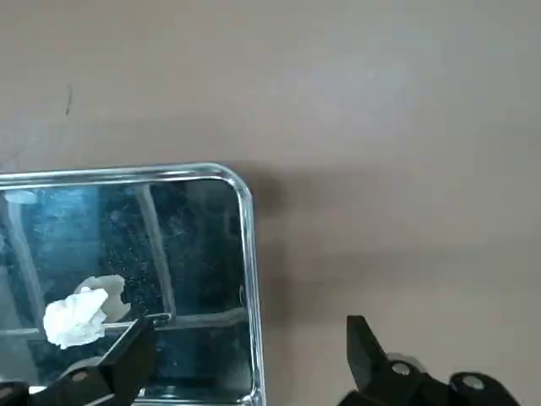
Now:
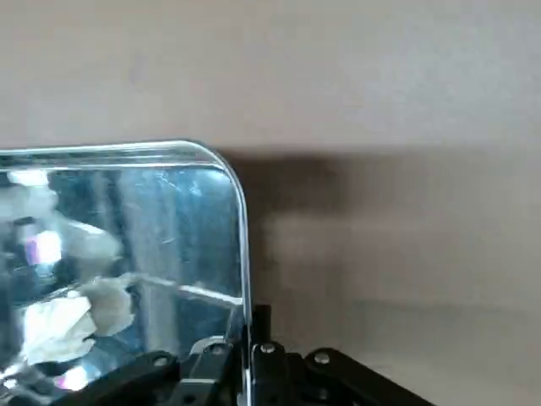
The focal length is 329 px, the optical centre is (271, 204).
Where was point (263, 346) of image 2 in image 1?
on the gripper
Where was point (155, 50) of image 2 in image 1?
[83, 87]
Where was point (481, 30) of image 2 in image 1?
[305, 70]
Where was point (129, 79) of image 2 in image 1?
[62, 110]
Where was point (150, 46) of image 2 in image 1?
[78, 84]
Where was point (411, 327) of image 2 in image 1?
[295, 267]
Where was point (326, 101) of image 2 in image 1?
[217, 118]
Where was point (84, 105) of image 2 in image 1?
[22, 133]
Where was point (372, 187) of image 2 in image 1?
[255, 174]
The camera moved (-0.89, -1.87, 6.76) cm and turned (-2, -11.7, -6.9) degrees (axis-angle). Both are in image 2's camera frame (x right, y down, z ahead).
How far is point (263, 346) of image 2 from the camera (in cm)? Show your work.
In image 1: it moves with the camera, so can't triangulate
Depth: about 11.0 cm
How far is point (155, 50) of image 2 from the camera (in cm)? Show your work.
In image 1: (83, 87)
Lens distortion: small
Corrected for the turn = (83, 87) rotated by (2, 11.7, 6.9) degrees = (176, 68)
Disparity in x = 176 - 155 = 21 px
Pixels from centre = 176 - 271 = -95 px
Depth = (focal length * move right - pixels from centre * move ahead) / disparity = (329 * (-0.89) - (-95) * 6.76) / 21 = (-292.81 - (-642.2)) / 21 = 349.39 / 21 = 16.6 cm
